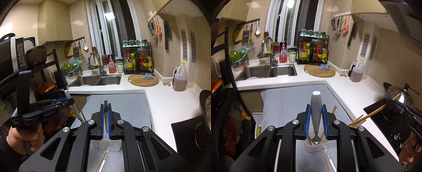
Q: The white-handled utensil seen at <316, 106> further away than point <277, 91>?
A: no
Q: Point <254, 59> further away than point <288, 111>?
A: yes
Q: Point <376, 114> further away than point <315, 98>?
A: yes
